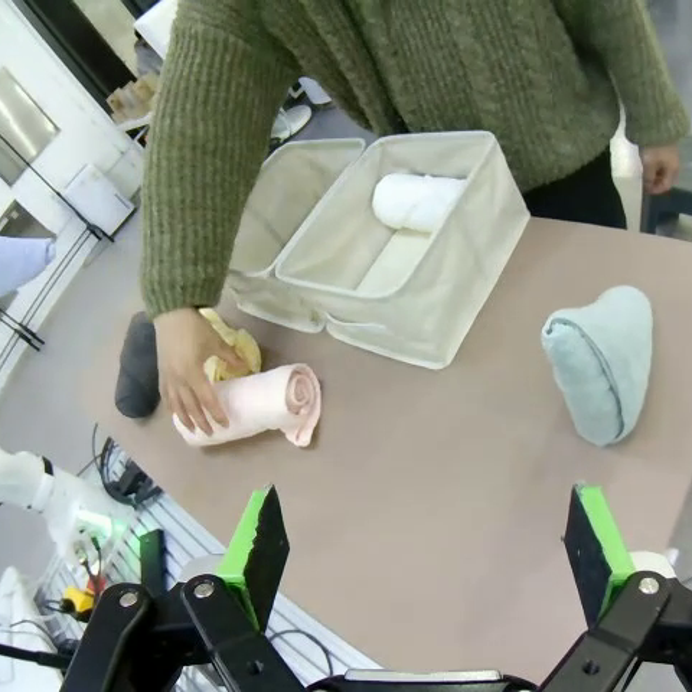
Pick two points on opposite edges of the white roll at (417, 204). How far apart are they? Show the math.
Physical size ≈ 8.0 cm
Edges: (415, 230), (420, 175)
Size in pixels = √((420 − 415)² + (230 − 175)²) = 55 px
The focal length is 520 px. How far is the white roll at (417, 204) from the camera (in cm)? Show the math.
Distance = focal length × physical size ÷ size in pixels = 520 × 8.0 ÷ 55 = 75.6 cm
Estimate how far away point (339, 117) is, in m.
3.077
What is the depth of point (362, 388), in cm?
68.0
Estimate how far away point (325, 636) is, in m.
0.666
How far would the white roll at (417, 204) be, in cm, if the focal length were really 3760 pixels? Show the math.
Distance = focal length × physical size ÷ size in pixels = 3760 × 8.0 ÷ 55 = 546.9 cm
